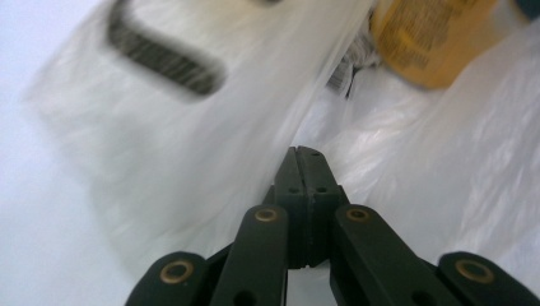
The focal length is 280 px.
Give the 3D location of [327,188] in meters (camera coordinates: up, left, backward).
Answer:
(-0.010, -0.017, -0.081)

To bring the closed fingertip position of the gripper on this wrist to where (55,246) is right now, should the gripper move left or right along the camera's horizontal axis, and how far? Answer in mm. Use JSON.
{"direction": "left", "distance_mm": 106}

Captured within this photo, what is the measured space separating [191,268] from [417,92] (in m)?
0.132

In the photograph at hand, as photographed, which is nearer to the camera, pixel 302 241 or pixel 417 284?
pixel 417 284

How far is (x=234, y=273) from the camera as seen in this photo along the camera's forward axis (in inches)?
2.07

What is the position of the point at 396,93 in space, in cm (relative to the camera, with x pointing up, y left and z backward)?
(3.0, -6.3, -13.8)

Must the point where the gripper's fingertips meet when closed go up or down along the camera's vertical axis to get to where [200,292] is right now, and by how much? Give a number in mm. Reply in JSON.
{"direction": "down", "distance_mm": 20}

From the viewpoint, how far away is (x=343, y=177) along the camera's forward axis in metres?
0.129

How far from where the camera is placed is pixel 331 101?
5.33 inches

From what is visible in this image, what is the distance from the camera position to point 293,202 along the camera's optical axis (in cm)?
7.9

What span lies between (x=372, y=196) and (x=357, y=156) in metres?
0.020

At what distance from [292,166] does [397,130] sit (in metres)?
0.068

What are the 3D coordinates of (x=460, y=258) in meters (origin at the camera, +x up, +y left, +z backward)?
(-0.022, -0.040, -0.058)

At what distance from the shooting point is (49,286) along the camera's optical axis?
0.384 feet

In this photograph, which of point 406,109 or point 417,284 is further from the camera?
point 406,109

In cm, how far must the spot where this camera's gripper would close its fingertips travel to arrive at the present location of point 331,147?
2.9

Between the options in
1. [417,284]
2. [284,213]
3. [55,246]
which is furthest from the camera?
[55,246]

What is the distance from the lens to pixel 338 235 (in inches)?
2.69

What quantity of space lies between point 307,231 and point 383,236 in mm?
23

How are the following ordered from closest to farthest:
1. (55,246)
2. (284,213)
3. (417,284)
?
(417,284)
(284,213)
(55,246)

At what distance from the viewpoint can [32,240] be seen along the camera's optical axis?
12.1 cm

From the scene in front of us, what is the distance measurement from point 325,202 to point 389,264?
27 millimetres

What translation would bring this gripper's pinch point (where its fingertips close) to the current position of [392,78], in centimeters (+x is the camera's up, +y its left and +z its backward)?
(4.5, -5.3, -2.6)

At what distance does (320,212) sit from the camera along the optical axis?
7.8 centimetres

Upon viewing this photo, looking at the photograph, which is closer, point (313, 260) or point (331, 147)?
point (313, 260)

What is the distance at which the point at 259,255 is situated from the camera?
57mm
